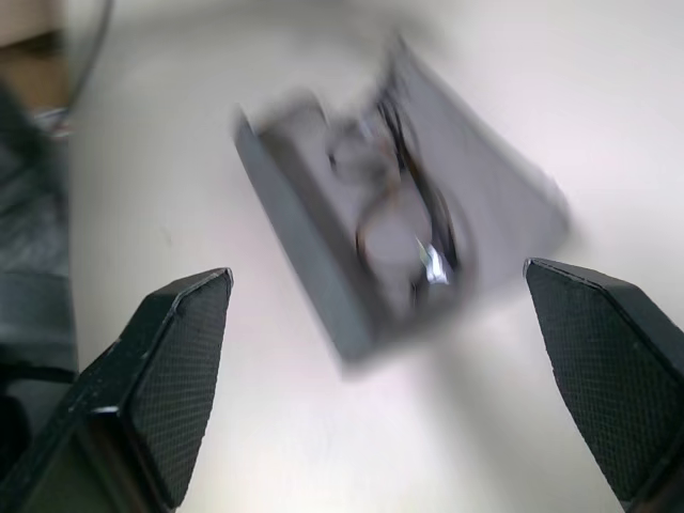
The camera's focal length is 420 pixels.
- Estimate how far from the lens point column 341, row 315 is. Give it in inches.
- 7.9 in.
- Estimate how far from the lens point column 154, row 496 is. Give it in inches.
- 2.4 in.
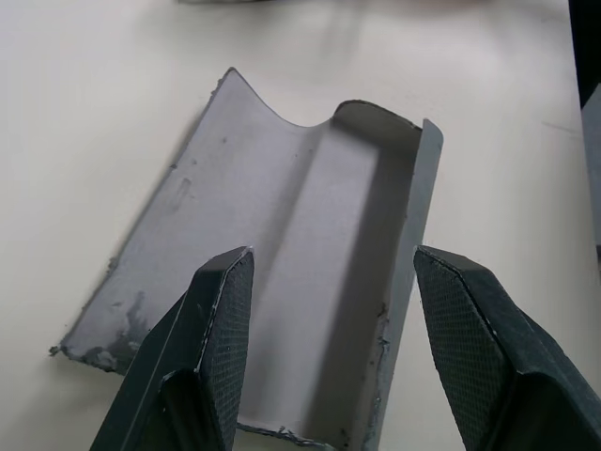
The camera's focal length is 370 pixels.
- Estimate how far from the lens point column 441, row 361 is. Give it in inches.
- 3.4 in.
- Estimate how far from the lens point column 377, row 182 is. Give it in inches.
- 7.7 in.
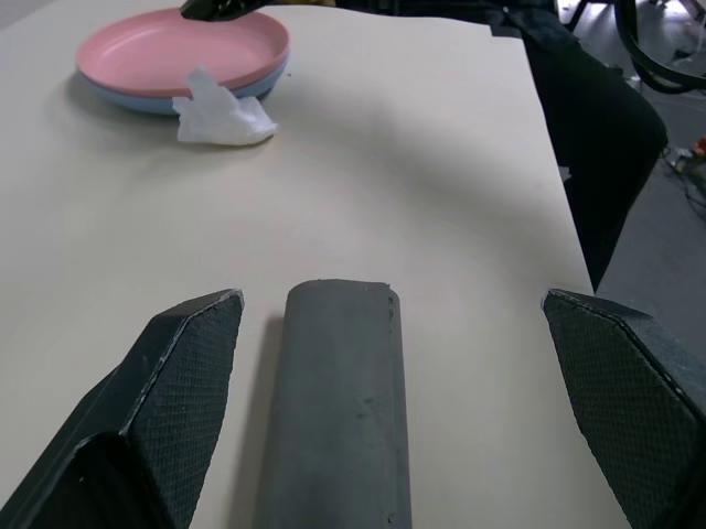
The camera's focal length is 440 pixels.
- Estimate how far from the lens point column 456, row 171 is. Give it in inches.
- 13.5 in.
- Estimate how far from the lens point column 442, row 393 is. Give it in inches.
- 8.4 in.
